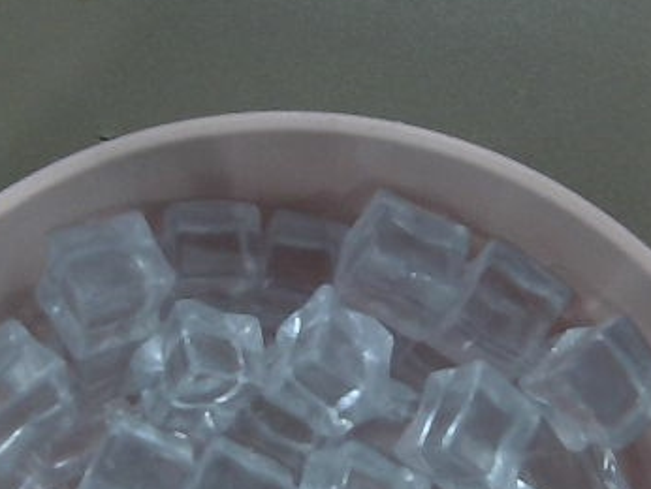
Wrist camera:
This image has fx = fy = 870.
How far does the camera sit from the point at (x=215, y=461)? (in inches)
7.5 inches
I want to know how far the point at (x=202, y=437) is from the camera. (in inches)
7.6 inches
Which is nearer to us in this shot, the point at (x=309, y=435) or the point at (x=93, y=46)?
the point at (x=309, y=435)
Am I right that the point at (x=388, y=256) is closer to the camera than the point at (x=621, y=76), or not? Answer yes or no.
yes
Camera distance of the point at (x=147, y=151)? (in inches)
6.4 inches
